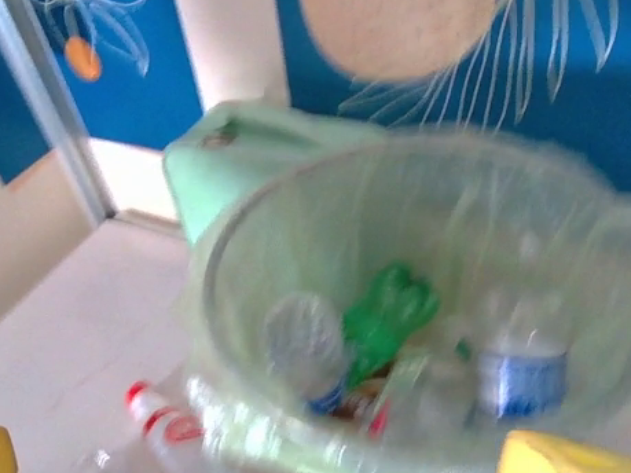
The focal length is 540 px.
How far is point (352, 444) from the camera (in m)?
0.252
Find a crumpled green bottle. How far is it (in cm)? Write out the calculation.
Location: (391, 319)
Opposite edges: (355, 302), (401, 346)
Apparent size = sqrt((401 - 355)^2 + (346 - 302)^2) = 64 px
Actual size: about 5.5 cm
Depth = focal length * actual size / apparent size = 540 * 5.5 / 64 = 46.4 cm
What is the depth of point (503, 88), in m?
0.456
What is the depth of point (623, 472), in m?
0.075
